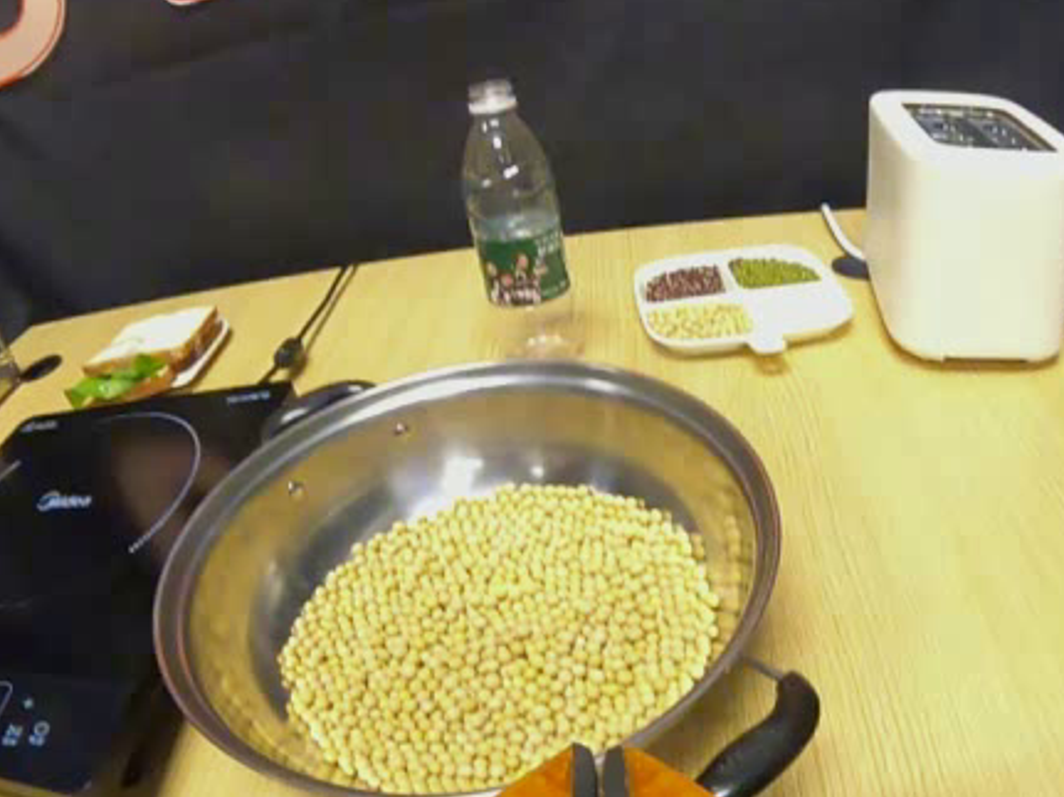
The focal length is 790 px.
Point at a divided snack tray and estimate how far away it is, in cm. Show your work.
Location: (798, 307)
Opposite edges: (640, 313), (843, 290)
Size in pixels = sqrt((843 - 640)^2 + (313 - 290)^2) = 204 px
Actual size ≈ 15.5 cm
Depth = focal length * actual size / size in pixels = 790 * 15.5 / 204 = 60.0 cm
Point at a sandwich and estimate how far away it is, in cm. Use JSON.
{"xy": [161, 351], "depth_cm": 59.3}
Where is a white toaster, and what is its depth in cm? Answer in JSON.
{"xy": [973, 166], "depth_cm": 40.1}
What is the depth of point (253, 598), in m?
0.34
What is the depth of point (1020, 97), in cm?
68.5
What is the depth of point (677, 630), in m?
0.32
